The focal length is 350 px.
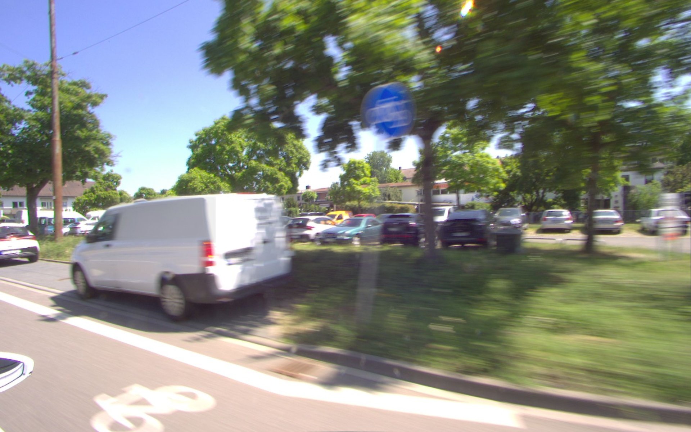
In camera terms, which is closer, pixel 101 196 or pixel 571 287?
pixel 571 287

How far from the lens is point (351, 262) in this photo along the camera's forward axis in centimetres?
669

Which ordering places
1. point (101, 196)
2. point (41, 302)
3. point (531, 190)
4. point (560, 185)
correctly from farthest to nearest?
point (101, 196) > point (531, 190) > point (560, 185) > point (41, 302)

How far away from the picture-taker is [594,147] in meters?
10.8

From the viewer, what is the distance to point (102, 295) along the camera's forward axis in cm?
748

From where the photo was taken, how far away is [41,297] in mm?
7463

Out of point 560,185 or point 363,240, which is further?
point 363,240

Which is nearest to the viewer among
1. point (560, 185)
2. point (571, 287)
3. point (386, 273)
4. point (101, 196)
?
point (571, 287)

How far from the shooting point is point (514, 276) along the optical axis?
5.17 meters

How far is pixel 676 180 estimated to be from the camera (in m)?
43.3

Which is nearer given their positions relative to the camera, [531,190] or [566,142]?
[566,142]

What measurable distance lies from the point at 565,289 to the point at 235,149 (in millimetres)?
38758

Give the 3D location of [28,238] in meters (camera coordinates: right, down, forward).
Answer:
(-11.47, 0.56, 12.76)

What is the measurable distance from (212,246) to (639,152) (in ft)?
36.9

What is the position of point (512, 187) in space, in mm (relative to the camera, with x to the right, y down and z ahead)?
(19457, -3929, 41356)

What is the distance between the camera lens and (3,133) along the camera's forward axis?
16.5 meters

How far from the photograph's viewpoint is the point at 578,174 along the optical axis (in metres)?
12.1

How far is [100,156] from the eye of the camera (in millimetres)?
18290

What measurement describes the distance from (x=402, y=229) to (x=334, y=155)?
19.0 feet

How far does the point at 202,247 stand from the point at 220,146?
40.2 metres

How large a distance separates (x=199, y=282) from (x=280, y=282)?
4.46 ft

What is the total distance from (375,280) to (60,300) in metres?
6.36

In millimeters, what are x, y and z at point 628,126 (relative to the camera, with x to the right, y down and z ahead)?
(8459, -2770, 10575)
